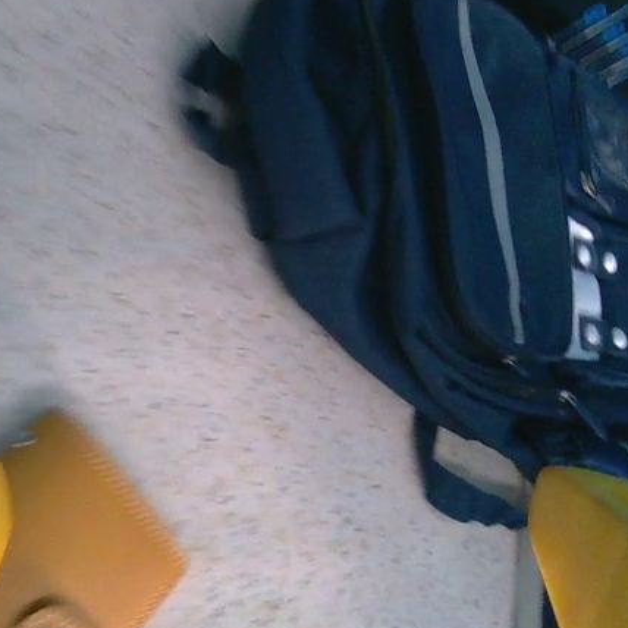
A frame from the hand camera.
Between the orange case seen at (87, 536) and the backpack seen at (467, 184), which sits closer to the tool tip?
It would be the orange case.
